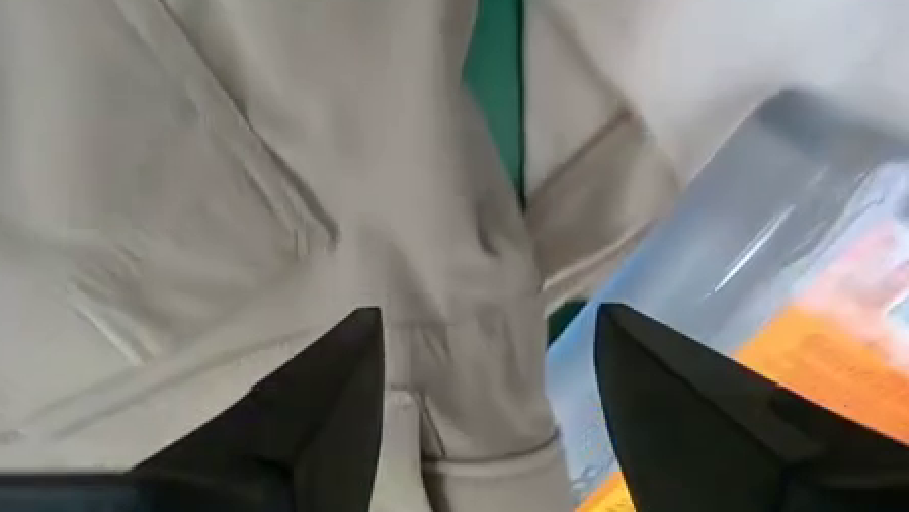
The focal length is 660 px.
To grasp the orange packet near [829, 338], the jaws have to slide right.
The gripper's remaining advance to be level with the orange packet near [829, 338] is 3.6 centimetres.
